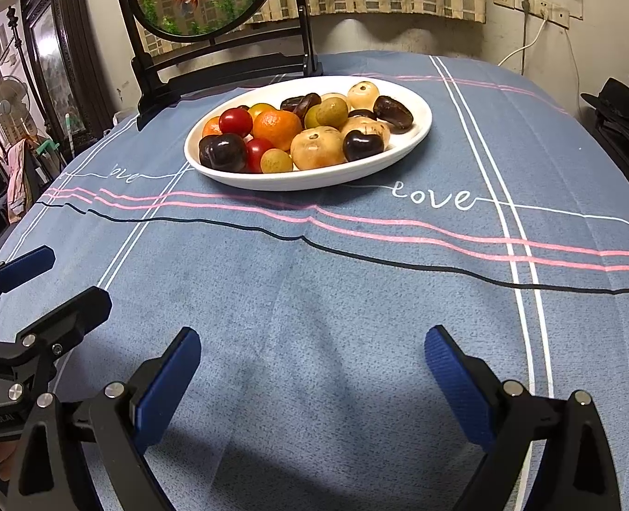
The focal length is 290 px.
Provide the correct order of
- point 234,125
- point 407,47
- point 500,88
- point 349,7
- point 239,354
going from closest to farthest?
1. point 239,354
2. point 234,125
3. point 500,88
4. point 349,7
5. point 407,47

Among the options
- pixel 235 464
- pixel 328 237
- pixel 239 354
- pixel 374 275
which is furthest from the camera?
pixel 328 237

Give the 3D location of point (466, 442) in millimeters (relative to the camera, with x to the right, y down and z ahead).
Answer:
(68, 85, 95)

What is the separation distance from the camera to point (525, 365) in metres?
0.109

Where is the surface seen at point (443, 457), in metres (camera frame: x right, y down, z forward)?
(0.056, 0.089, 0.093)

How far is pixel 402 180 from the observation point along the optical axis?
8.60 inches

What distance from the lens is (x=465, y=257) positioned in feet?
0.522

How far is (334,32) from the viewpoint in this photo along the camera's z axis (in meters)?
0.819

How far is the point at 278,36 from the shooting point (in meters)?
0.365

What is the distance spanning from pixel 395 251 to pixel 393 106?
0.153 metres

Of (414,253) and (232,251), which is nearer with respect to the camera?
(414,253)

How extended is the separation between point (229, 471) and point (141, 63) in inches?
25.32

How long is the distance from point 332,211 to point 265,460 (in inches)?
6.52

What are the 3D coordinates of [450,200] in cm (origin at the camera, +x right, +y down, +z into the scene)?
(10.2, -4.1, 19.4)

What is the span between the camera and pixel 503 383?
0.211ft

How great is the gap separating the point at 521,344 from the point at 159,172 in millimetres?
372

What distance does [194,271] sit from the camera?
0.187 meters

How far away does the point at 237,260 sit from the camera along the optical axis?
7.41 inches

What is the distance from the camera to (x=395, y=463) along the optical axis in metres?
0.096

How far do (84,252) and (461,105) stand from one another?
1.512 ft

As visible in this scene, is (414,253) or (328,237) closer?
(414,253)

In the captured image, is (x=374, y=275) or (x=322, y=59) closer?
(x=374, y=275)

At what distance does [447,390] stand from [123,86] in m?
1.800
